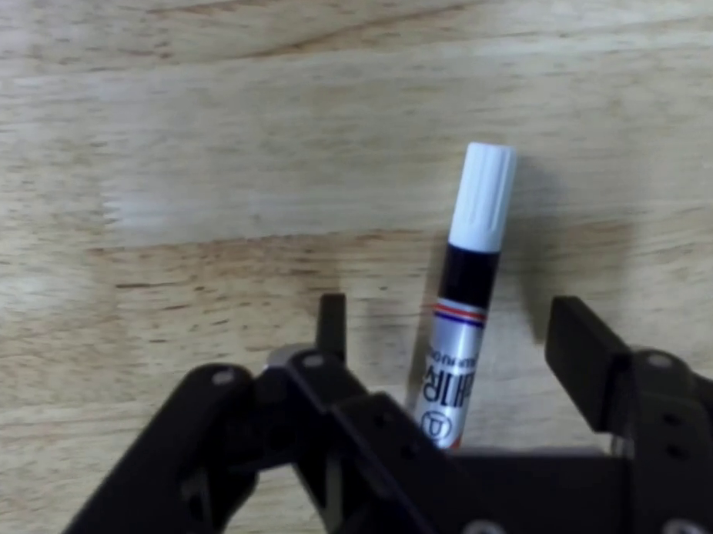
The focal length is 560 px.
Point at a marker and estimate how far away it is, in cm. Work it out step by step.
Position in the image: (474, 231)
Edges: (439, 290), (489, 300)
Span in pixels = √((489 - 439)² + (300 - 290)²) = 51 px
True span ≈ 1.4 cm
Distance = focal length · true span / span in pixels = 560 · 1.4 / 51 = 15.4 cm
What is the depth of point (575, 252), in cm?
16.7
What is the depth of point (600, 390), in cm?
13.3
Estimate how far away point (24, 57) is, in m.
0.157
